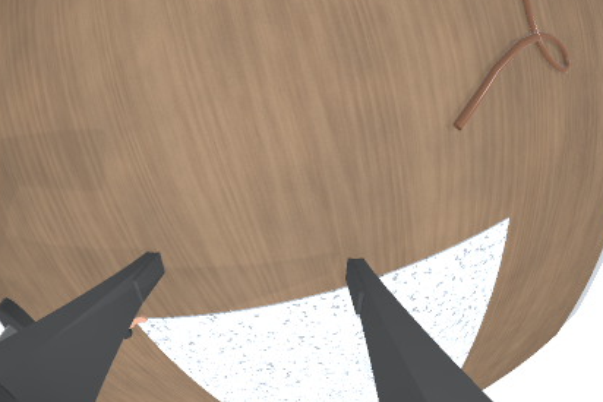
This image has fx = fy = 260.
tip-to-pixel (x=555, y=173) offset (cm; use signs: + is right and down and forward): [+20.9, -3.8, +1.6]
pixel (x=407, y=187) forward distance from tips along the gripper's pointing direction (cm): 0.8
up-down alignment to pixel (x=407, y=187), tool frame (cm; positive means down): -3.5
